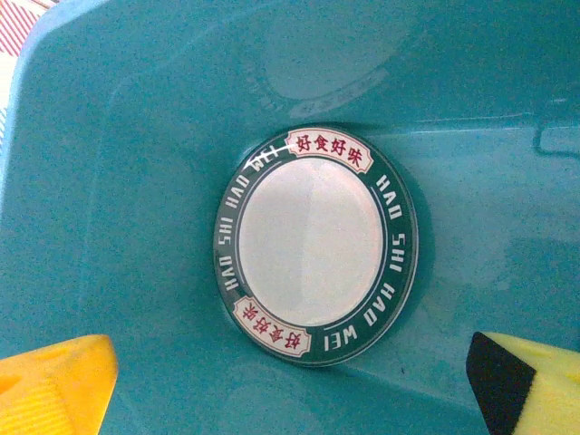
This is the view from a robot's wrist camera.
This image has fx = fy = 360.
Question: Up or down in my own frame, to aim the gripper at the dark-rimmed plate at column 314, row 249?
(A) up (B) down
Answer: B

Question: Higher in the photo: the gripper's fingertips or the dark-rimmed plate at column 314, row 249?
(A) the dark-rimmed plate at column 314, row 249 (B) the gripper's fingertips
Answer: A

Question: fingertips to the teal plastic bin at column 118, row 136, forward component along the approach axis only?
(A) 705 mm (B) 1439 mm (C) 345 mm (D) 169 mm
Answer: D

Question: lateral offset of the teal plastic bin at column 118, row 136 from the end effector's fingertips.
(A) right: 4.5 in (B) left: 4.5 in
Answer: B

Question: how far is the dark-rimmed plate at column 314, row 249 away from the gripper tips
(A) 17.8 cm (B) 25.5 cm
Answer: A

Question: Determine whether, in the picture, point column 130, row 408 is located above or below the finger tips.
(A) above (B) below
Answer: B

